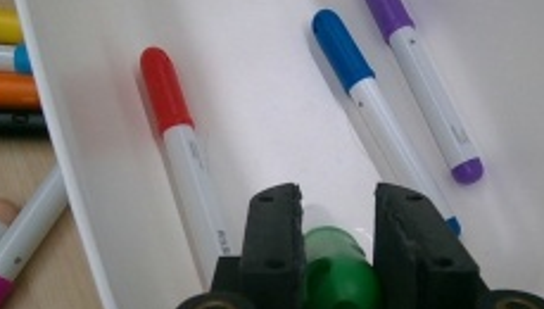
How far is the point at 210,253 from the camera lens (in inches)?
8.95

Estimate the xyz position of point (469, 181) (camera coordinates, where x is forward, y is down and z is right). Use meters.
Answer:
(0.255, 0.014, 0.099)

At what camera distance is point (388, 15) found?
11.06 inches

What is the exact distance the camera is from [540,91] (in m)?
0.224

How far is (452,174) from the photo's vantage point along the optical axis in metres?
0.260

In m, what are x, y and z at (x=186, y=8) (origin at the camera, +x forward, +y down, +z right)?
(0.289, -0.079, -0.046)

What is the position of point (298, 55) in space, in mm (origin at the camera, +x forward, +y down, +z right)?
(283, -53, 14)

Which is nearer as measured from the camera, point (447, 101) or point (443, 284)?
point (443, 284)

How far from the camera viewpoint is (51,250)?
0.786 ft

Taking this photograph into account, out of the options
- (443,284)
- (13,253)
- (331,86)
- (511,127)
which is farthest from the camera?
(331,86)

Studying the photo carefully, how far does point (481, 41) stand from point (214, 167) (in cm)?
14.4

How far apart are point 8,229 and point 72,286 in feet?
0.122

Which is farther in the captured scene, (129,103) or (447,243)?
(129,103)

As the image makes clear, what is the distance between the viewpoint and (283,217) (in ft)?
0.299

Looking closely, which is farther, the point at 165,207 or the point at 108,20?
the point at 108,20

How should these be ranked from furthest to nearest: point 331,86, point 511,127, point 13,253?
point 331,86, point 511,127, point 13,253

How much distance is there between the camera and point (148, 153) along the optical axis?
24.7 cm

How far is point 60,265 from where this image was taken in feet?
0.778

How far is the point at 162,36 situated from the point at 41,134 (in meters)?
0.080

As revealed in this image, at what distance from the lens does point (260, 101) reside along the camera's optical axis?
27.2cm

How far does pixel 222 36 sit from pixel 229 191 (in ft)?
0.288

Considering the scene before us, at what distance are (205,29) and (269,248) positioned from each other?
223mm

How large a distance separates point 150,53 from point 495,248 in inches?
7.69
